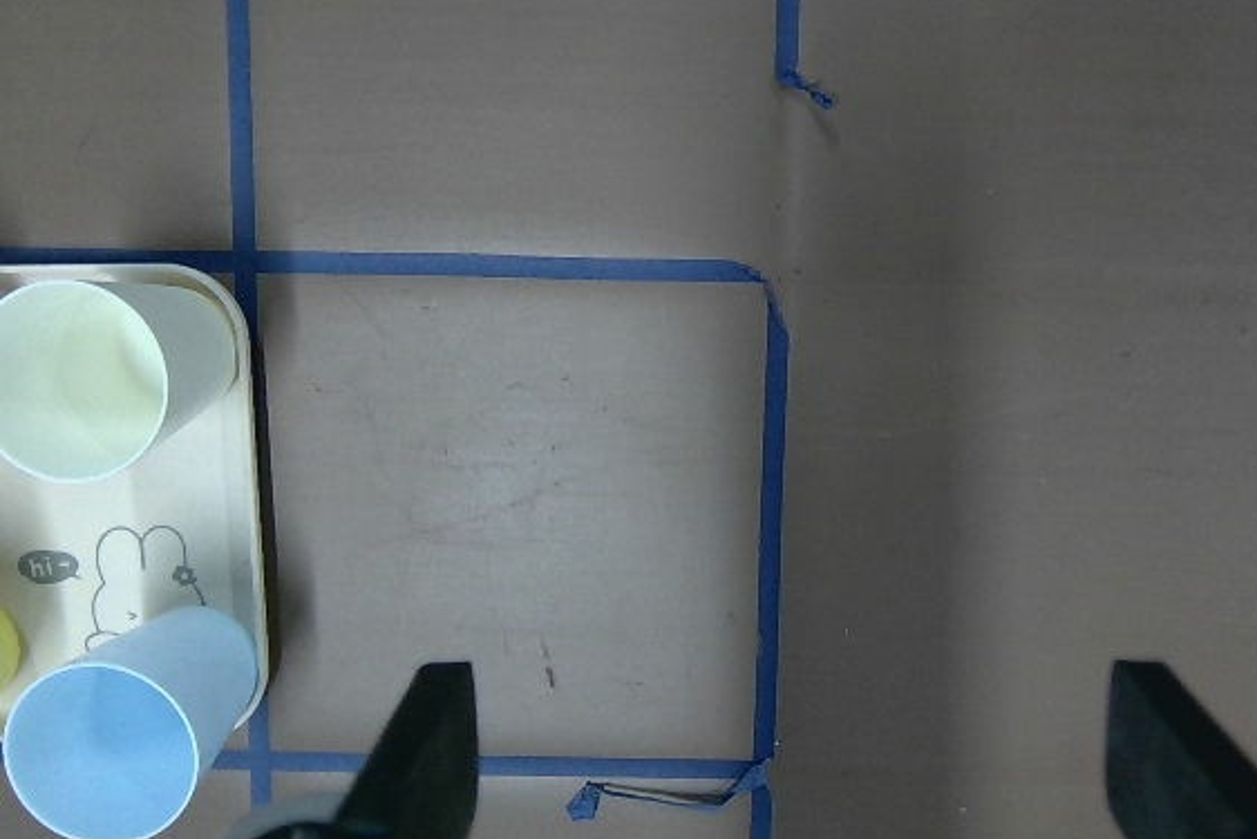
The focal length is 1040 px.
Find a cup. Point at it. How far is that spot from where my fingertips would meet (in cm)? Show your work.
Where the fingertips would meet: at (801, 682), depth ≈ 16.0 cm
Cup: at (106, 363), depth ≈ 47.3 cm
Ahead = object depth - fingertip depth = 47.3 - 16.0 = 31.3 cm
Right of the fingertips ≈ -29.3 cm
Down from the fingertips ≈ -3.3 cm
Straight-line distance = √(ahead² + right² + down²) = √(31.3² + (-29.3)² + (-3.3)²) = 43.0 cm
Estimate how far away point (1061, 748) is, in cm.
49.8
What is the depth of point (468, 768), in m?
0.141
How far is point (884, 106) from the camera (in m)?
0.460
